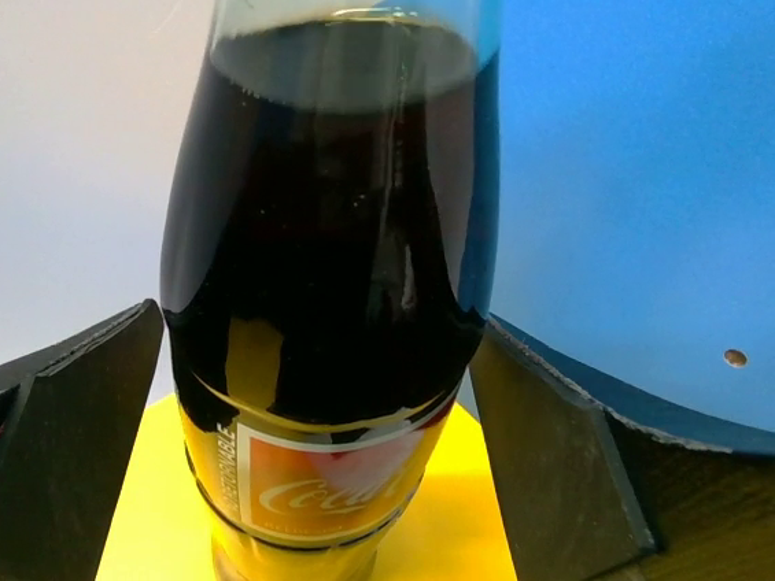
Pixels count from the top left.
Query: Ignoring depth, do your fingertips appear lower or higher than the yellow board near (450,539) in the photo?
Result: higher
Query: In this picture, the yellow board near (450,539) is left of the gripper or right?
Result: right
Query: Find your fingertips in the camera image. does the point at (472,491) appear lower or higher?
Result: lower
